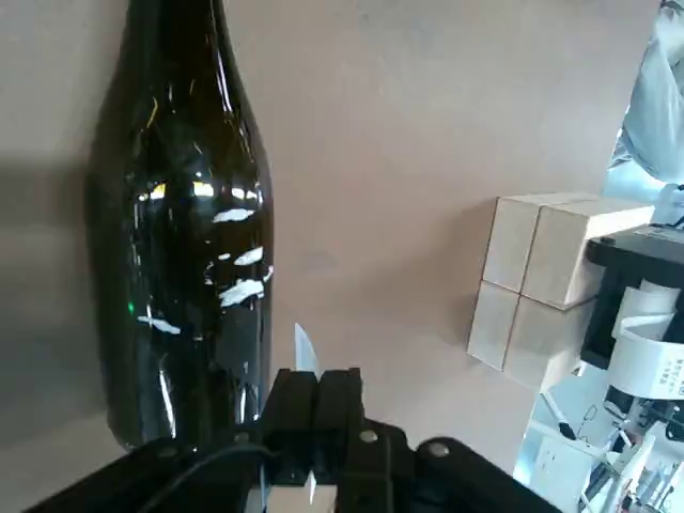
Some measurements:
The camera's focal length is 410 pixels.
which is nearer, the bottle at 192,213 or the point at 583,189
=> the bottle at 192,213
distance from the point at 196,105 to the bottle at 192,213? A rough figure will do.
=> 4cm
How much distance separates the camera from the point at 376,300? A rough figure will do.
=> 38cm
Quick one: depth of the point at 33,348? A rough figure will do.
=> 21cm
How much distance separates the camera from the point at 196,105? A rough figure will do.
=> 17cm
